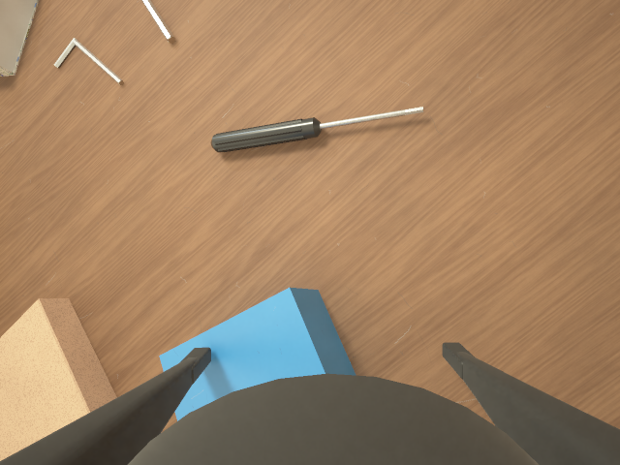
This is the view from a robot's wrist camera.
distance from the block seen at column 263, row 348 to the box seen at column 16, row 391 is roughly 0.185 metres
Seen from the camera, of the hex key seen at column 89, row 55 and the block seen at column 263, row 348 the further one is the hex key.
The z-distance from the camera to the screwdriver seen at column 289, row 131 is 0.210 metres.
